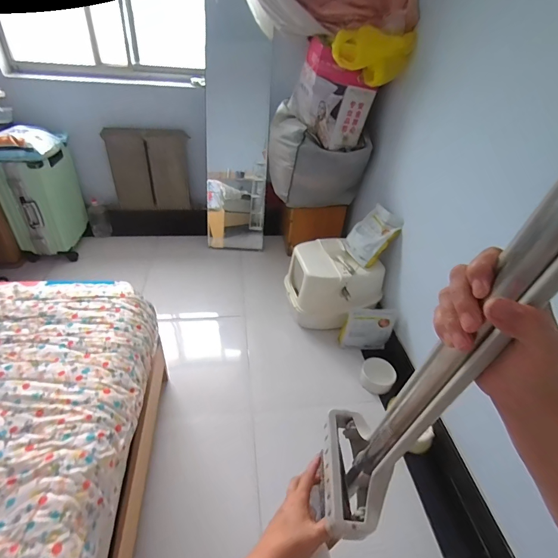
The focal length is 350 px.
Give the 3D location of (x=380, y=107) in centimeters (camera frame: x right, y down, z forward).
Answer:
(52.0, -87.7, 177.9)

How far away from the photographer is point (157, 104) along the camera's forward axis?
2.442 m

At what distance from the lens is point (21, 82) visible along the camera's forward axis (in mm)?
2127

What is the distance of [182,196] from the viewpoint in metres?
2.546

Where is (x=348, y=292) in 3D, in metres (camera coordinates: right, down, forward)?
(0.348, 0.067, 1.744)

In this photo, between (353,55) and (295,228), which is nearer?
(353,55)

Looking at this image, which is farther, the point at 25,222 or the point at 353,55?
the point at 25,222

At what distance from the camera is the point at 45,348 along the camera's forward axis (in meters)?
1.029

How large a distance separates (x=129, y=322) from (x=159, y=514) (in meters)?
0.764

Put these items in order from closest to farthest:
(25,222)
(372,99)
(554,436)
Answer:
(554,436) < (372,99) < (25,222)

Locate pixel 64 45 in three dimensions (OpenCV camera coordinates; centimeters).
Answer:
(-128.2, -139.6, 208.0)

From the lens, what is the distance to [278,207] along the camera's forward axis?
244.7 centimetres

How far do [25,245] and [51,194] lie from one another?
0.406 metres

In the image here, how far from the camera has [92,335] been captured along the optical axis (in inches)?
42.54

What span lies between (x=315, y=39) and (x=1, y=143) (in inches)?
66.63

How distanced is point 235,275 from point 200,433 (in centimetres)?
119.9

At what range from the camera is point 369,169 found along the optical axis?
78.37 inches

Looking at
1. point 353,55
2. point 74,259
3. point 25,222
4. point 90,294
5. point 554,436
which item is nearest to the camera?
point 554,436

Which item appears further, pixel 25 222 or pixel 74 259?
pixel 74 259

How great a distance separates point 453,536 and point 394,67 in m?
1.884

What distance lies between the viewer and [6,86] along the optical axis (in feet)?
6.942

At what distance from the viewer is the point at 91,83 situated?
2.298m

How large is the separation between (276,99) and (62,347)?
1909 mm
